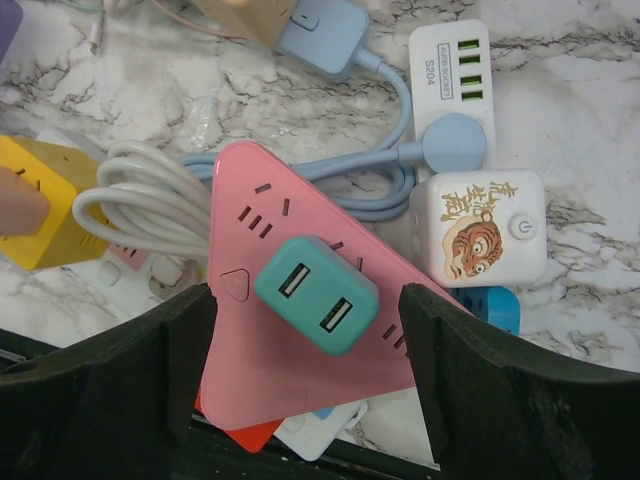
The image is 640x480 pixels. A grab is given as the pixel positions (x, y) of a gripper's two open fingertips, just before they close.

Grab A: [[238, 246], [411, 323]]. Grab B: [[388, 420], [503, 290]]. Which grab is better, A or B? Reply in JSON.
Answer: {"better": "A", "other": "misses"}

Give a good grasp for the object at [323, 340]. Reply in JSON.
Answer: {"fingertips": [[285, 331], [363, 236]]}

